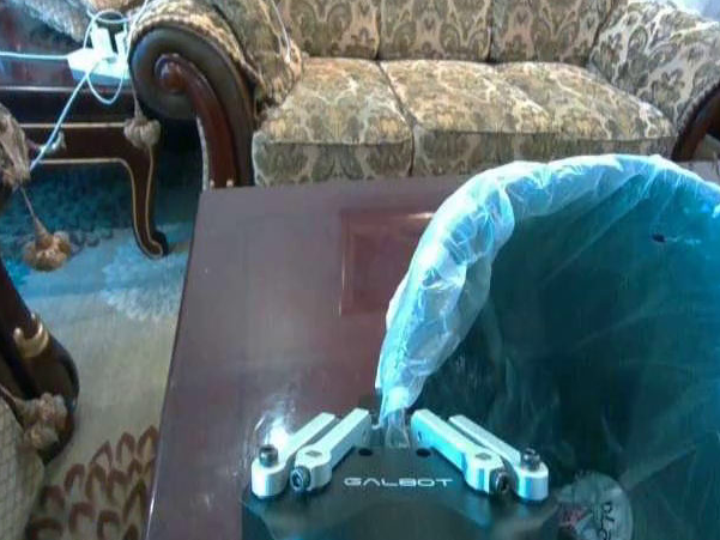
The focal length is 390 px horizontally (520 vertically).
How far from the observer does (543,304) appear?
0.867 feet

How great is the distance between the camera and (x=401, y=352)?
0.539ft

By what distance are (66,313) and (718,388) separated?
5.303 ft

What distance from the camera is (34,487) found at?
2.924 feet

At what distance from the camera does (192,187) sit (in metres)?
1.567

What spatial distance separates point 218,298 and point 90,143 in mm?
914

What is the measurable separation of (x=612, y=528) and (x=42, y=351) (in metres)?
1.126

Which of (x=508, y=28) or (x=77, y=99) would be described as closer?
(x=77, y=99)

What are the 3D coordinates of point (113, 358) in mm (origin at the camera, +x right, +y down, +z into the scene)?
(-765, 206, 1208)

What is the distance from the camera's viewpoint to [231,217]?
802 mm

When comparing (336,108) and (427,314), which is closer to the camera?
(427,314)

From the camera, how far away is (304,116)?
126.5 cm

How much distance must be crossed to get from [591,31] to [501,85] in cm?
67.7

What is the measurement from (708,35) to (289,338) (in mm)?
1881

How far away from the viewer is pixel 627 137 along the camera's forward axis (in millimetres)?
1442

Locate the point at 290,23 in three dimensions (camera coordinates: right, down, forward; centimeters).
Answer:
(-28.7, -76.3, 161.0)

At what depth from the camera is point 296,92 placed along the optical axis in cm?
135.9

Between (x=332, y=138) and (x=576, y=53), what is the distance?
1.385 meters

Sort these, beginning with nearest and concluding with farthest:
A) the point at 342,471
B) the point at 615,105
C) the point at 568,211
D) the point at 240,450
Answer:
the point at 342,471 < the point at 568,211 < the point at 240,450 < the point at 615,105

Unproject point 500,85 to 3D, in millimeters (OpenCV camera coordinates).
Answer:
(568, -562, 1572)

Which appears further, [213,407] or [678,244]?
[213,407]

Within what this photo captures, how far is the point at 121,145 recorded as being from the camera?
1248 millimetres

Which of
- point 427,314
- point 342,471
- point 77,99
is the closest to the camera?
point 342,471
